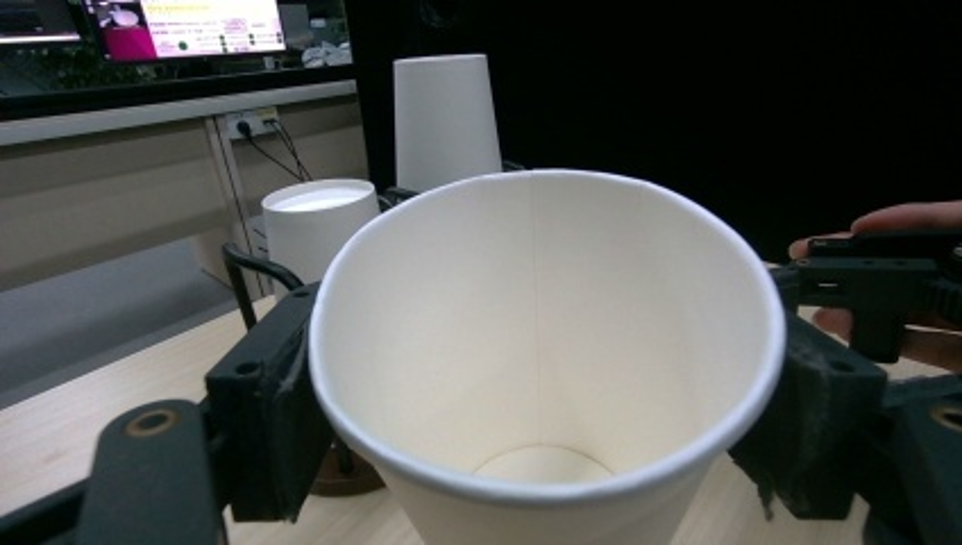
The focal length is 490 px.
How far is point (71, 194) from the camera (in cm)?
126.7
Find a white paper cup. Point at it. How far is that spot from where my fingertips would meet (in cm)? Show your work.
Where the fingertips would meet: pixel (522, 305), depth ≈ 11.4 cm
White paper cup: pixel (550, 316), depth ≈ 11.0 cm
Ahead = object depth - fingertip depth = 11.0 - 11.4 = -0.4 cm
Right of the fingertips ≈ 0.6 cm
Down from the fingertips ≈ 0.2 cm
Total distance = sqrt(ahead^2 + right^2 + down^2) = sqrt((-0.4)^2 + 0.6^2 + 0.2^2) = 0.7 cm
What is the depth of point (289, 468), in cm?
7.1
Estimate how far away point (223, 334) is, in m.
0.40
